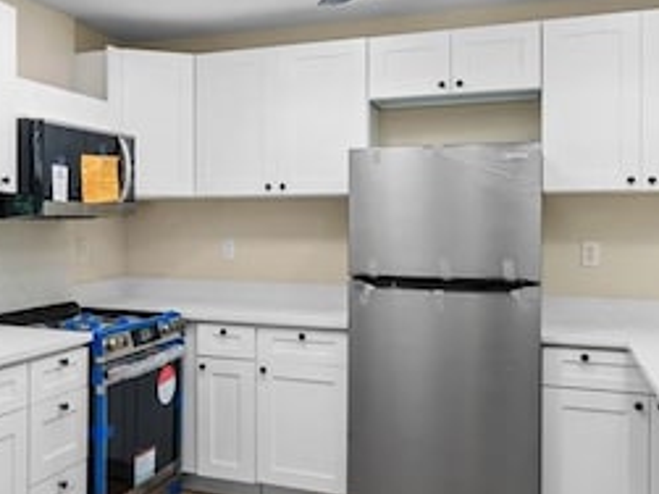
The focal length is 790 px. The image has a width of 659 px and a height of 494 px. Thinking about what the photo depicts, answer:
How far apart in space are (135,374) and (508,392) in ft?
5.13

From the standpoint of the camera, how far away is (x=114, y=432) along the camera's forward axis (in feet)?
10.5

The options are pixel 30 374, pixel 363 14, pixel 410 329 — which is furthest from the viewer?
pixel 363 14

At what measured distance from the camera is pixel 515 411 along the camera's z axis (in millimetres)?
3419

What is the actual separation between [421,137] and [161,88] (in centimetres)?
137

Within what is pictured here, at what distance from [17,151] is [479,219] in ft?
6.34

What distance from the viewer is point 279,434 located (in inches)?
149

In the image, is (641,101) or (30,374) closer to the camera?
(30,374)

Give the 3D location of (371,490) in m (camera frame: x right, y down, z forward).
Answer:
(0.16, 1.06, 3.54)

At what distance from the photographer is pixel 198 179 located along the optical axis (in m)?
4.15

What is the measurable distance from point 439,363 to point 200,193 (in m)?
1.55

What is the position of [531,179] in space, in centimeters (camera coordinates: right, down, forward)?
(79, -27, 339)

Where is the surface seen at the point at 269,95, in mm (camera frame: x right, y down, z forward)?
(-329, -780, 4051)

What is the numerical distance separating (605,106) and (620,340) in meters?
1.02

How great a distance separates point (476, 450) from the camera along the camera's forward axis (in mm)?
3438

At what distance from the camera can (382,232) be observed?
353 centimetres

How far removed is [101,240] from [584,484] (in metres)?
2.65

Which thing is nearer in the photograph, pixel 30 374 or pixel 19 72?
pixel 30 374

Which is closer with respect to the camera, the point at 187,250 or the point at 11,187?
the point at 11,187

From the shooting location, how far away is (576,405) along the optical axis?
3469 millimetres

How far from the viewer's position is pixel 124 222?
15.0 ft

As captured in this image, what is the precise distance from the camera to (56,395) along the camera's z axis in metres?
2.87

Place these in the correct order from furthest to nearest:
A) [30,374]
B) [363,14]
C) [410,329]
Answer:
[363,14], [410,329], [30,374]
